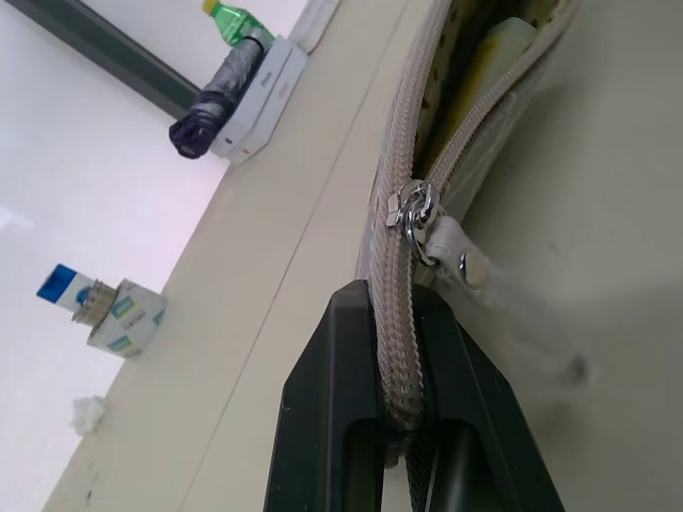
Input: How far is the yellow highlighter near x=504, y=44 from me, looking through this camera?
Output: 12.8 cm
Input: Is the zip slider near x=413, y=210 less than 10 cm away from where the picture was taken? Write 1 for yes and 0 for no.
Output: 1
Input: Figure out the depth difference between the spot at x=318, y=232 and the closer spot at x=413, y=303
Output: 22.1 cm
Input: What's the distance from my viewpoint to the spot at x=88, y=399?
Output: 51.4 cm
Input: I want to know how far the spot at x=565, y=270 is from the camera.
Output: 12.3 cm
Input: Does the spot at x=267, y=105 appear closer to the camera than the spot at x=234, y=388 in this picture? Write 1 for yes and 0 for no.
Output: 0
